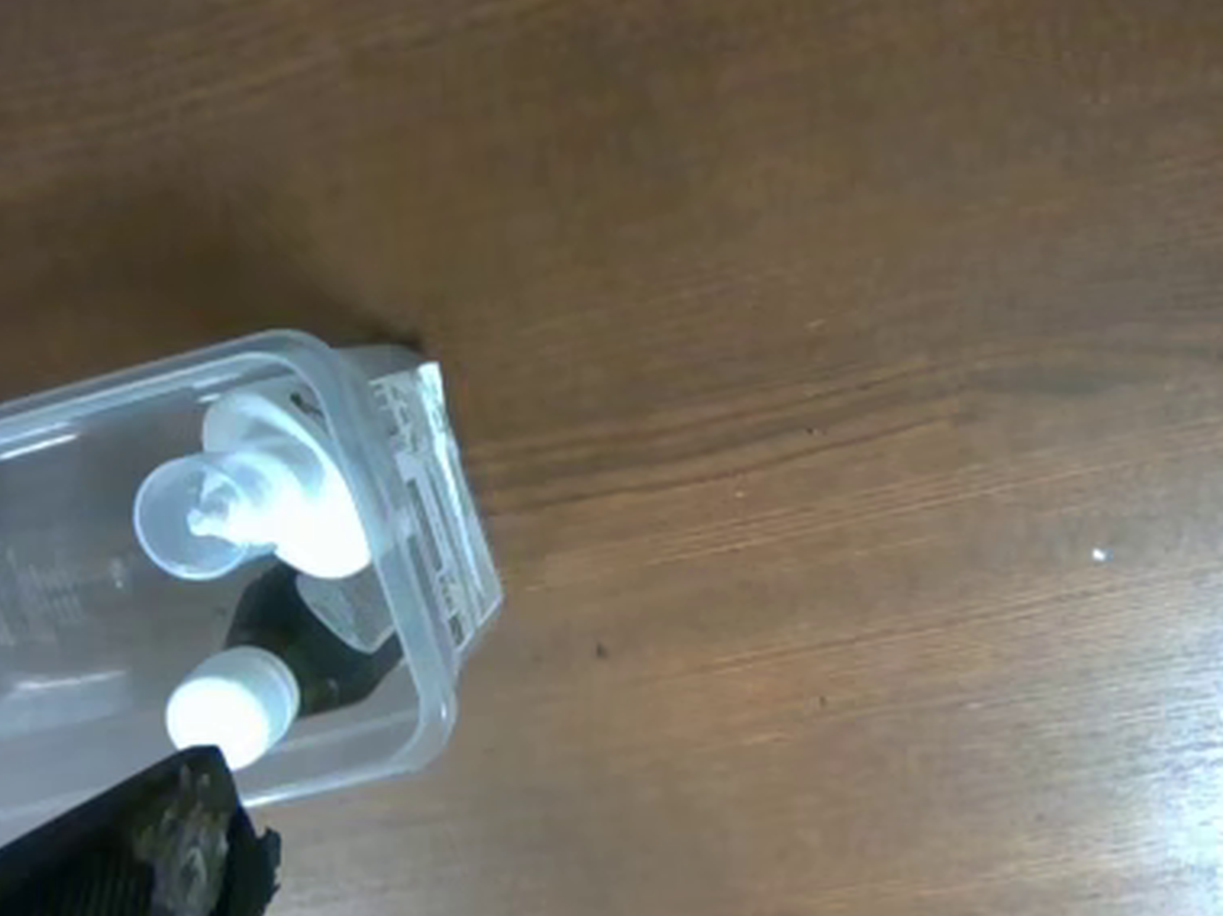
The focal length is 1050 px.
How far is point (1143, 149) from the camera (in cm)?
35.6
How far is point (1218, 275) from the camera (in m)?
0.361
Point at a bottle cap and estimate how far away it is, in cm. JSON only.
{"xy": [230, 711], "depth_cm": 28.8}
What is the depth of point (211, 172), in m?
0.383
